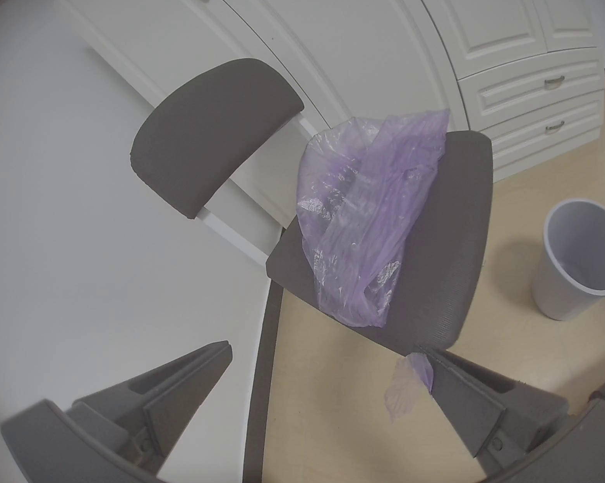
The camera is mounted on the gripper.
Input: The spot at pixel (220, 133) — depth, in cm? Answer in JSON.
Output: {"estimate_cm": 34.8}
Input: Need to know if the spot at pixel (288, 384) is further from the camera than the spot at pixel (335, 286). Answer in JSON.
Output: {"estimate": true}
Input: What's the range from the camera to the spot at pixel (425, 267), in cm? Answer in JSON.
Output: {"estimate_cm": 19.2}
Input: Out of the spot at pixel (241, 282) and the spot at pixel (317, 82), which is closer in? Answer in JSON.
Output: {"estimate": "spot at pixel (317, 82)"}
